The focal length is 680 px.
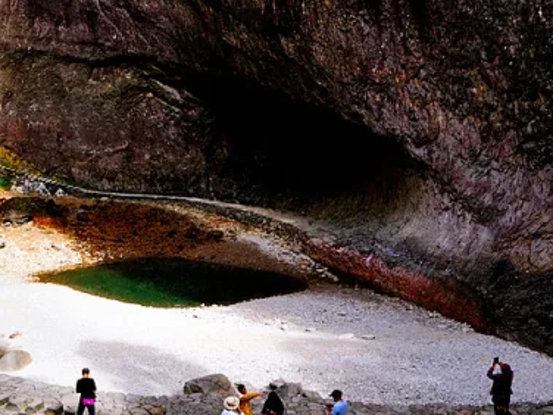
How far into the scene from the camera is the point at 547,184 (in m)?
17.6

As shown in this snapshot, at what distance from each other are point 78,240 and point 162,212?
4310 millimetres

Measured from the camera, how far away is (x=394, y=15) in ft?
66.1

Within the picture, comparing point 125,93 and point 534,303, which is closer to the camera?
point 534,303

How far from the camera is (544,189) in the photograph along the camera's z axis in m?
17.6

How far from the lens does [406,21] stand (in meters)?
19.9

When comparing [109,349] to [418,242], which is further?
[418,242]

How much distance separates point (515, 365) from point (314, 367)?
13.6 ft

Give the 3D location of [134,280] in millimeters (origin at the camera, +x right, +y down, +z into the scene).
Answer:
(-4531, 2321, 21225)

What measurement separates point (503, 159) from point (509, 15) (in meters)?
3.58

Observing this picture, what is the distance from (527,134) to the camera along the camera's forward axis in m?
17.9

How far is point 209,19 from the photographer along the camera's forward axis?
25.4m

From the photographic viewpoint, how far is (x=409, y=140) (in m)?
20.9

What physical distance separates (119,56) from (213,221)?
8.45m

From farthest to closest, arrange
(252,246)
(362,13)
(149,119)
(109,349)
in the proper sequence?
(149,119), (252,246), (362,13), (109,349)

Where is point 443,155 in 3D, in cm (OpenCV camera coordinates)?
(457, -147, 2019)

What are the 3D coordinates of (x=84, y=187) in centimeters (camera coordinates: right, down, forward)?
(-874, -91, 3002)

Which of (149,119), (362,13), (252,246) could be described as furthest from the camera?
(149,119)

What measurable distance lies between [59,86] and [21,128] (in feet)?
9.13

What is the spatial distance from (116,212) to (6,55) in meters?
9.60

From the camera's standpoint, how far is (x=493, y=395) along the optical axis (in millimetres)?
11747

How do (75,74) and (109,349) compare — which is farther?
(75,74)

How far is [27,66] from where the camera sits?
98.5 ft
